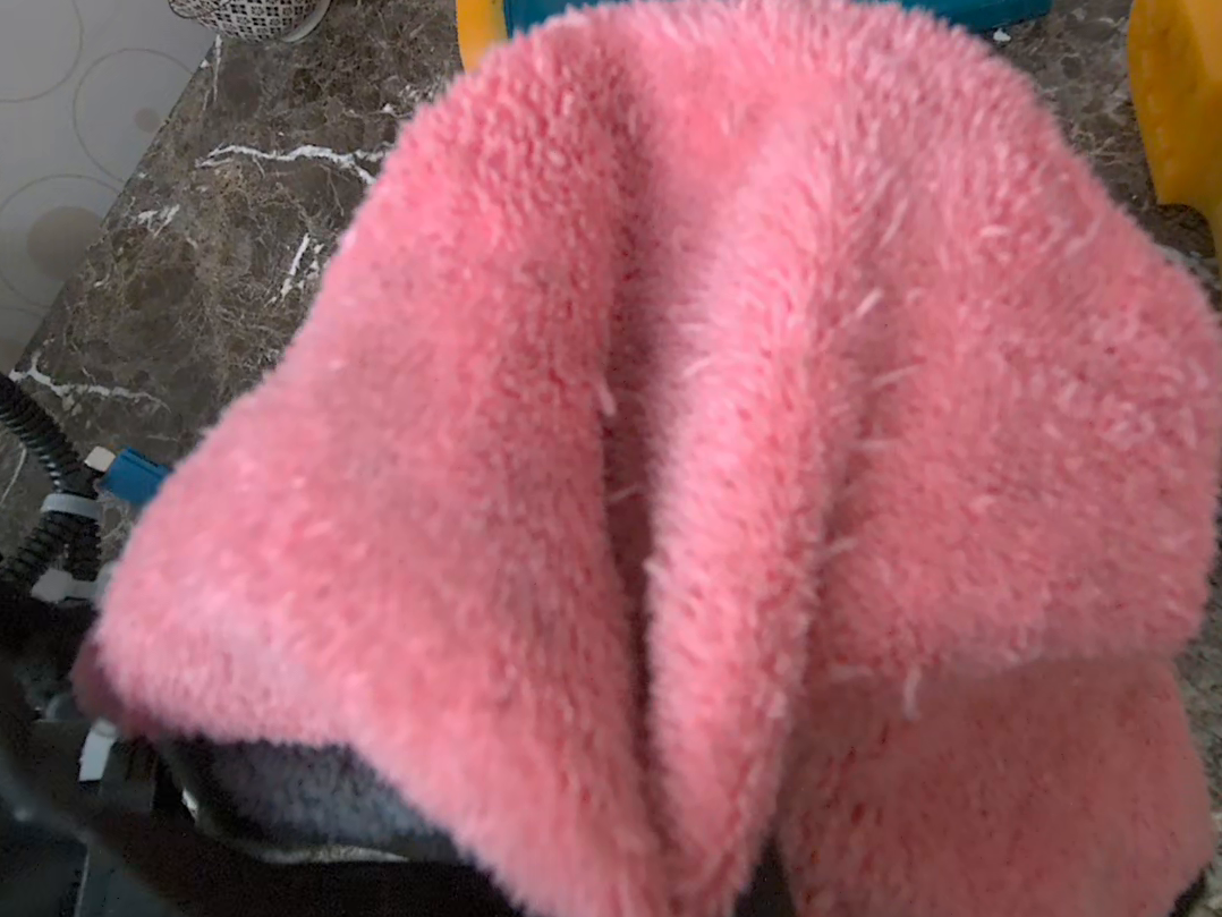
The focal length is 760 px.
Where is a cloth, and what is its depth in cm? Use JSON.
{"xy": [697, 415], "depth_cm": 7.6}
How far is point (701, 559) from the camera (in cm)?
7.1
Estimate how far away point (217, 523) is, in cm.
7.2
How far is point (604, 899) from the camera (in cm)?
6.2
